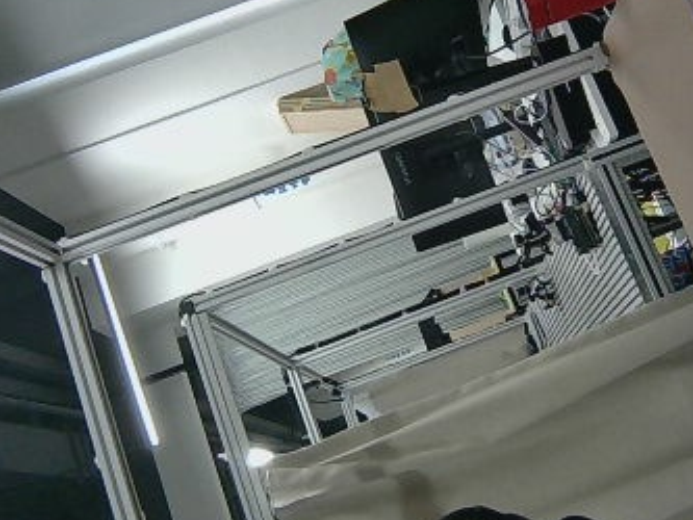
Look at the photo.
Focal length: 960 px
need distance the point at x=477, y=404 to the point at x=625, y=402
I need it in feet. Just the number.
1.0
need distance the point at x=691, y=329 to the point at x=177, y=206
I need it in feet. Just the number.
3.5
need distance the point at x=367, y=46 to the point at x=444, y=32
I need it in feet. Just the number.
0.6
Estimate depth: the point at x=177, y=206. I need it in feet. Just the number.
5.0
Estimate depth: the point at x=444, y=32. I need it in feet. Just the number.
7.6
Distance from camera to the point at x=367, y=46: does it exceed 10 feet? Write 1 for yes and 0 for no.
0
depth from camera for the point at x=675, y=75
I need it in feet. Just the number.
4.0
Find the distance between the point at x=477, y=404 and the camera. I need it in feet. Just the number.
6.5
